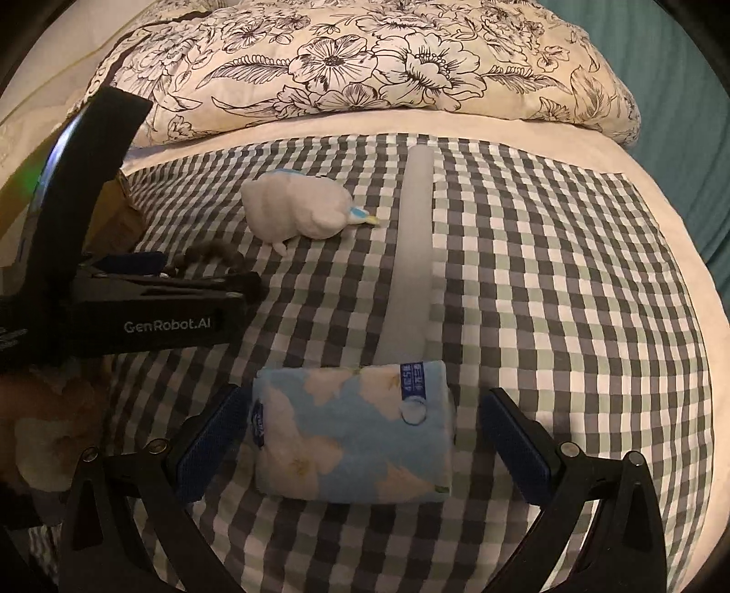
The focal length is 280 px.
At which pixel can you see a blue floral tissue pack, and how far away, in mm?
(351, 429), 90 mm

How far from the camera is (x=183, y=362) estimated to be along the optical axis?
136mm

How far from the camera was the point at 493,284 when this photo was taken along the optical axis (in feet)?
0.474

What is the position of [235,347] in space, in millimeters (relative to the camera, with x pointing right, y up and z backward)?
(-69, -22, -140)

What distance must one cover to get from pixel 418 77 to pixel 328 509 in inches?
15.27

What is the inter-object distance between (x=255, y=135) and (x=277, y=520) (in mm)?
376

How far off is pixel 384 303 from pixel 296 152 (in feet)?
0.627

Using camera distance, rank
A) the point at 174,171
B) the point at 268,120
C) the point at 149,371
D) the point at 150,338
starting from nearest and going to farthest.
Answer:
the point at 150,338
the point at 149,371
the point at 174,171
the point at 268,120

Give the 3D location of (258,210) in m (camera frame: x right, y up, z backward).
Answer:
(-0.062, 0.057, -0.151)

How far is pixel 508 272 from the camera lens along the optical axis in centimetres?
14.7

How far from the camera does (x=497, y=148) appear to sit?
0.204 meters

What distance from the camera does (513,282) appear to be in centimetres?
14.3

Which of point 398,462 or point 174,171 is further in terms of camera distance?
point 174,171

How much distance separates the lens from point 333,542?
0.277 feet

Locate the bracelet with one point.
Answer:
(214, 251)

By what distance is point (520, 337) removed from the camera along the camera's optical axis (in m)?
0.125

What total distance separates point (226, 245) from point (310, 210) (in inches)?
3.17

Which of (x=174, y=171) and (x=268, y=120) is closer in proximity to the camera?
(x=174, y=171)

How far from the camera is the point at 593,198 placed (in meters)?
0.170
